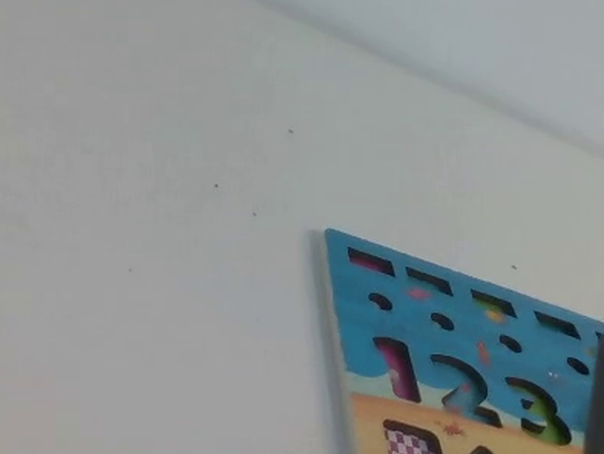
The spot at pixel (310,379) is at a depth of 374 mm.
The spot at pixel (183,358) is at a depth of 351 mm.
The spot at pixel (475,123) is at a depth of 754 mm.
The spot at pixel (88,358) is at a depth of 329 mm.
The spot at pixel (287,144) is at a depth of 556 mm.
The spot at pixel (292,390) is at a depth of 364 mm.
